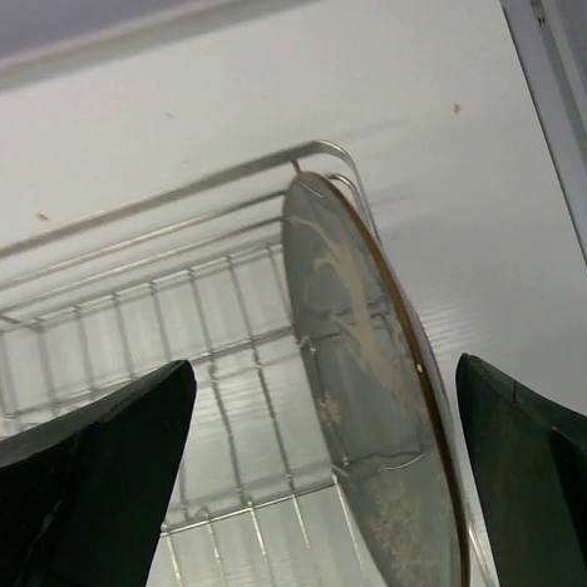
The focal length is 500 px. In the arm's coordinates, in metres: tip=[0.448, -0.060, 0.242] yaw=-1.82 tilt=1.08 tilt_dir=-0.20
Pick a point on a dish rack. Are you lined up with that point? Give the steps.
Dish rack: at (68, 312)
Spot straight below the gripper: (365, 389)
Error right in the image: about -0.229 m
Error up in the image: about 0.061 m
Image right, in the arm's axes = (cos(yaw), sin(yaw)) = (cos(-1.82), sin(-1.82)) = (-0.247, -0.969)
Image up, in the arm's axes = (-sin(yaw), cos(yaw)) = (0.969, -0.247)
Move = error right * image right + error up * image up = -0.229 * (-0.247, -0.969) + 0.061 * (0.969, -0.247) = (0.116, 0.207) m
New position = tip + move = (0.448, -0.060) + (0.116, 0.207) = (0.564, 0.147) m
Distance to move = sqrt(0.116^2 + 0.207^2) = 0.237 m
Lined up (within 0.02 m)? 0.237 >= 0.02, so no
